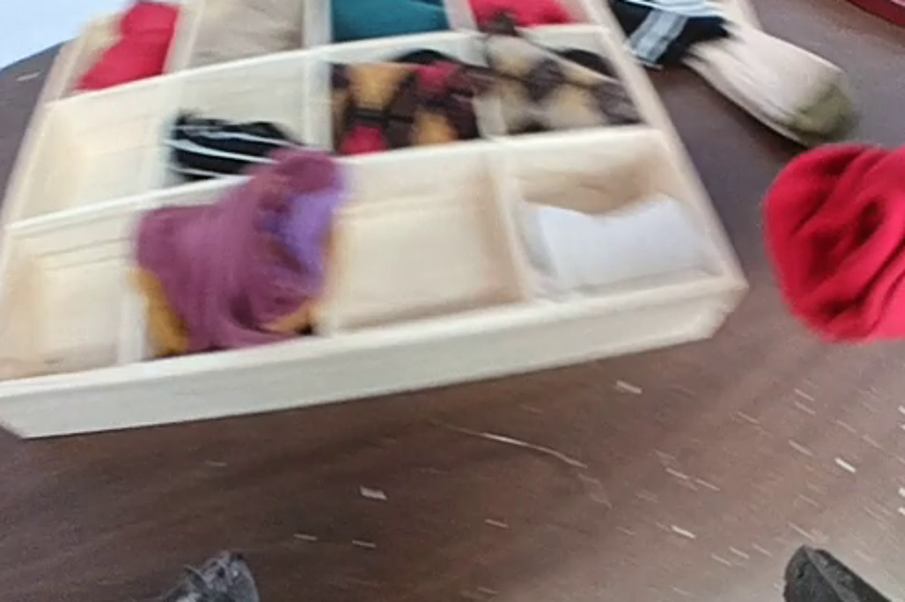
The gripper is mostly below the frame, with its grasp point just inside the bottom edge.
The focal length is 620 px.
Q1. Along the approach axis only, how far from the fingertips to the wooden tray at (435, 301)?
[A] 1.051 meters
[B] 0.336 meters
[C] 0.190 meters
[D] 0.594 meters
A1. C

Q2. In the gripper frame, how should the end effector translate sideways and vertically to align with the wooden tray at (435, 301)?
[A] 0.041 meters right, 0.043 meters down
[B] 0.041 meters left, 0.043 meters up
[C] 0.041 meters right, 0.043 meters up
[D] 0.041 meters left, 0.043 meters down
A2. D

